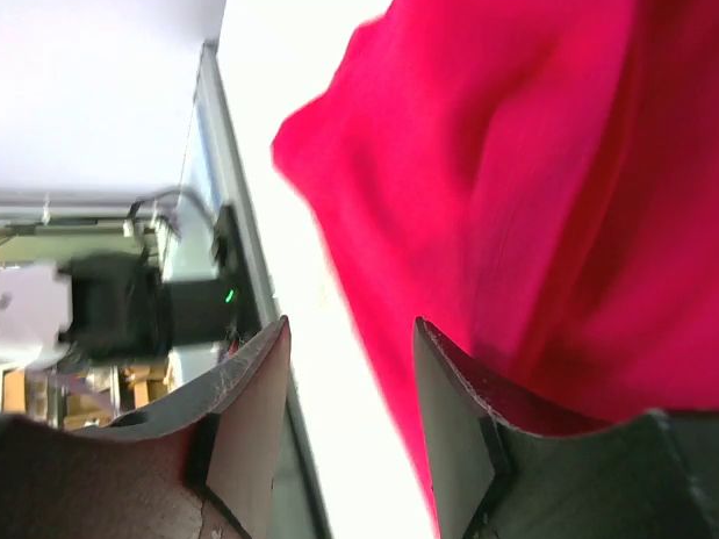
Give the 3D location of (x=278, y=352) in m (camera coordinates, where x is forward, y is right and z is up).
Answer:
(0.122, -0.022, -0.022)

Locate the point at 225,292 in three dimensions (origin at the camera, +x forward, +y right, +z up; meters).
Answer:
(0.393, -0.116, -0.020)

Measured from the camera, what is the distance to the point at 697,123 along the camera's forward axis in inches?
3.58

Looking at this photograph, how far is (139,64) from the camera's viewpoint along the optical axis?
20.25 inches

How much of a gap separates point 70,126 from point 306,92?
431 mm

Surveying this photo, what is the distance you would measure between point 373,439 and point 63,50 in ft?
1.682

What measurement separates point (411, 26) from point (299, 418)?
26.3 centimetres

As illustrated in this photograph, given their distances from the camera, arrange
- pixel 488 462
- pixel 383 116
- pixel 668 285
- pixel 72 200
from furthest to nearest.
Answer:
1. pixel 72 200
2. pixel 383 116
3. pixel 668 285
4. pixel 488 462

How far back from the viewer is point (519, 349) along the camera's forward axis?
0.400ft

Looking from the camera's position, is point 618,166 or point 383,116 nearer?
point 618,166

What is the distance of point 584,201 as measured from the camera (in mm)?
104

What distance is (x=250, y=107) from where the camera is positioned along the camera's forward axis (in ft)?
1.248

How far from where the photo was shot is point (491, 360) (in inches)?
5.17

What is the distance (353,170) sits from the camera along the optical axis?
192 millimetres

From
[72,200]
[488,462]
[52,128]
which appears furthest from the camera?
[72,200]

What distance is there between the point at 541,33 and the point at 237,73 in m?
0.350

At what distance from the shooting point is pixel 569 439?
42 millimetres

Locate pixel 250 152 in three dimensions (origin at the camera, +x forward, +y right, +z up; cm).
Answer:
(38.8, -9.4, 10.0)

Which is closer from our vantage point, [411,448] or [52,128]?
[411,448]

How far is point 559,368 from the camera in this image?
0.390 feet

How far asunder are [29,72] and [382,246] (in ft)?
1.692

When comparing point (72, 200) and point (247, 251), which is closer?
point (247, 251)

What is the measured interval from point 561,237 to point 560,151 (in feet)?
0.068
